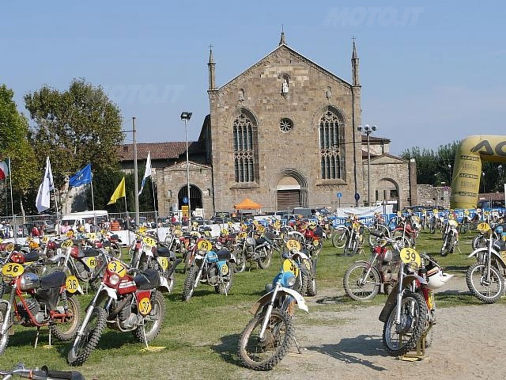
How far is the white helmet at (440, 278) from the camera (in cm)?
886.7
